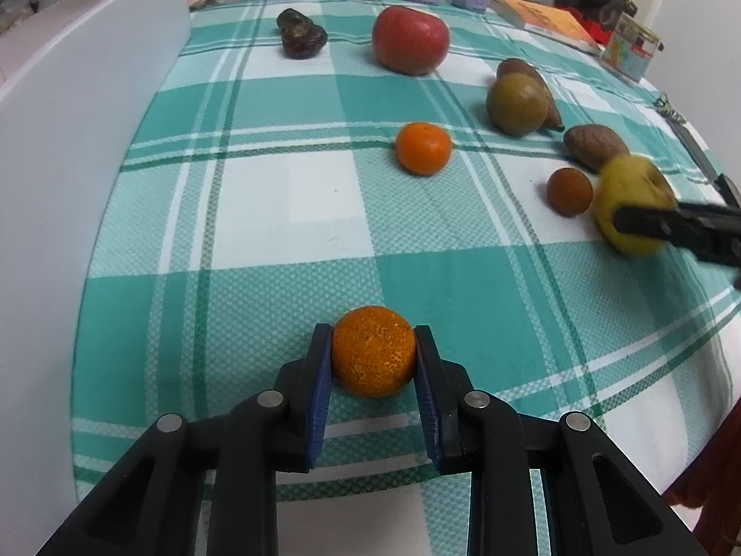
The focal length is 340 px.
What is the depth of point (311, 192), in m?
0.173
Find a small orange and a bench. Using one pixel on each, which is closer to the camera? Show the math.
Small orange: pixel (373, 351), depth ~ 10.4 cm
Bench: pixel (276, 214), depth ~ 16.3 cm
Compare the depths: 10.4 < 16.3
Closer: small orange
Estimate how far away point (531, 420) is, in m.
0.072
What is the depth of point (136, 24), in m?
0.156
